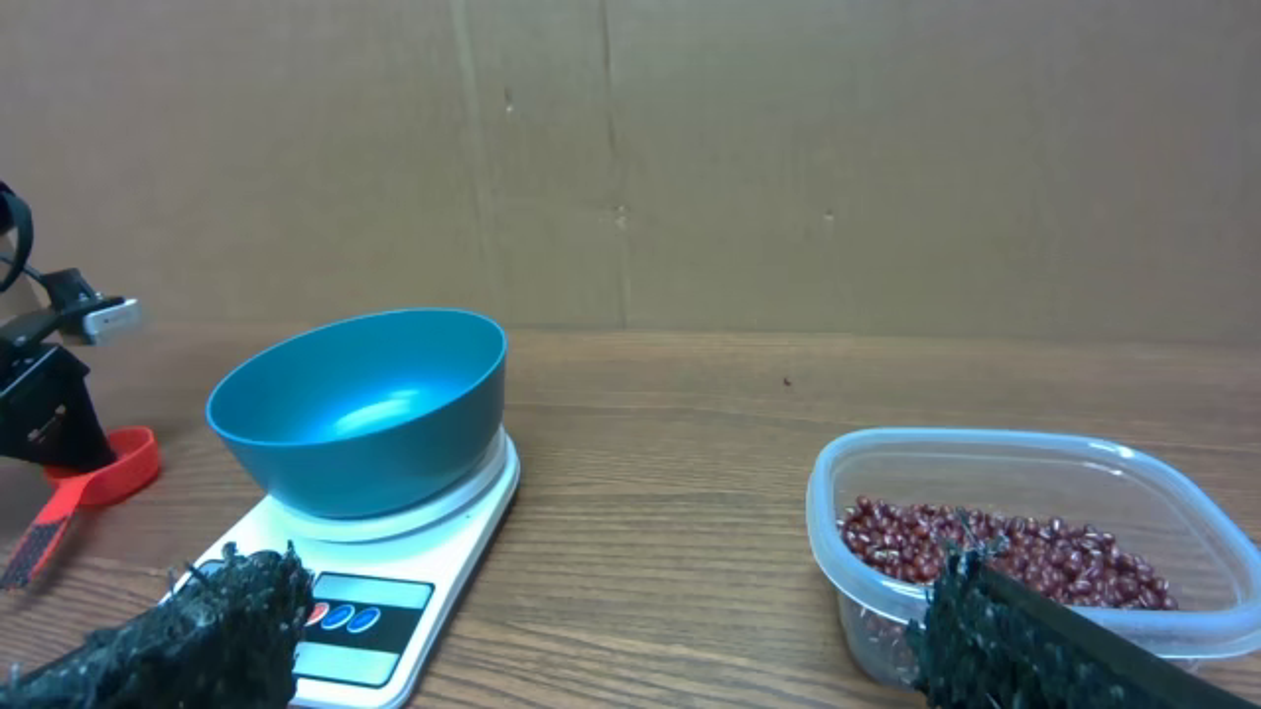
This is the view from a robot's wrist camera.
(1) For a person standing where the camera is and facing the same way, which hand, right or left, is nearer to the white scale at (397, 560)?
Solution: Left.
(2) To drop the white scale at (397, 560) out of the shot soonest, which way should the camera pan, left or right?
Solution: Right.
